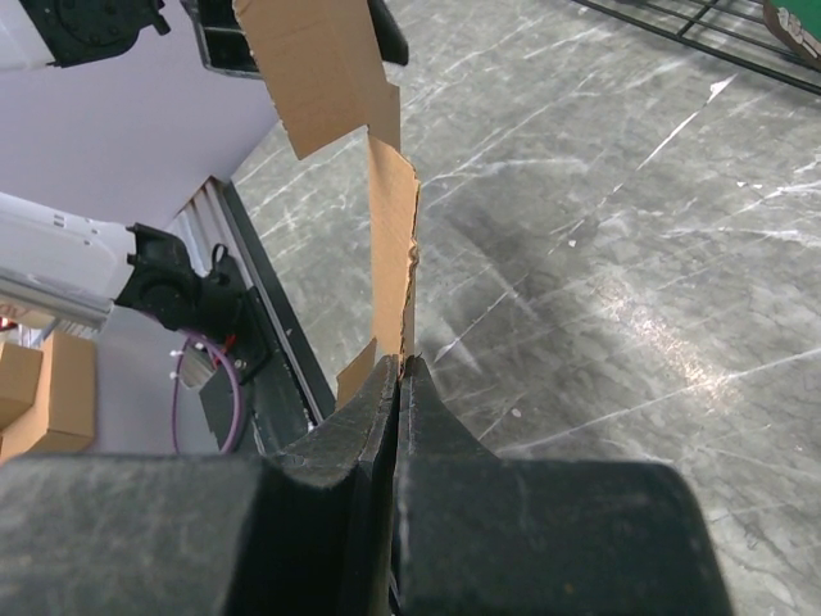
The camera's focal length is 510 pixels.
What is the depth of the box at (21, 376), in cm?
72.8
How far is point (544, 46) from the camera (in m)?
0.503
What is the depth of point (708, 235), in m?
0.350
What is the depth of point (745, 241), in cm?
33.5
